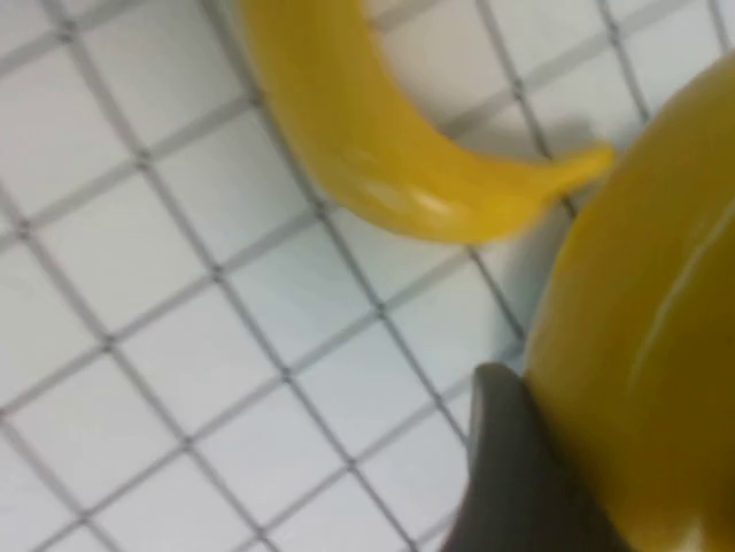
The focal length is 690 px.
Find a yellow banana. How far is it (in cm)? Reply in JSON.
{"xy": [350, 125], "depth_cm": 21.0}
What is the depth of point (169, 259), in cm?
23.4
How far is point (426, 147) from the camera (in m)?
0.223
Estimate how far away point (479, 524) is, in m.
0.062
